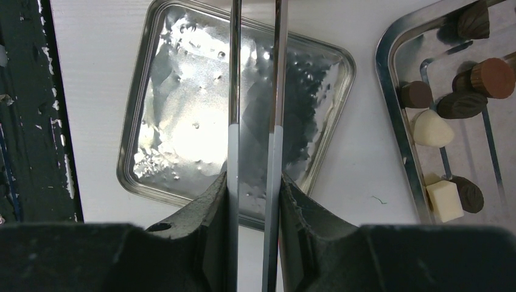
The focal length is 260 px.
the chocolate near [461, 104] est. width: 22 mm.
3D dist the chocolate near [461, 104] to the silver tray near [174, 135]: 258 mm.
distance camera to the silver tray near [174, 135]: 251 mm.
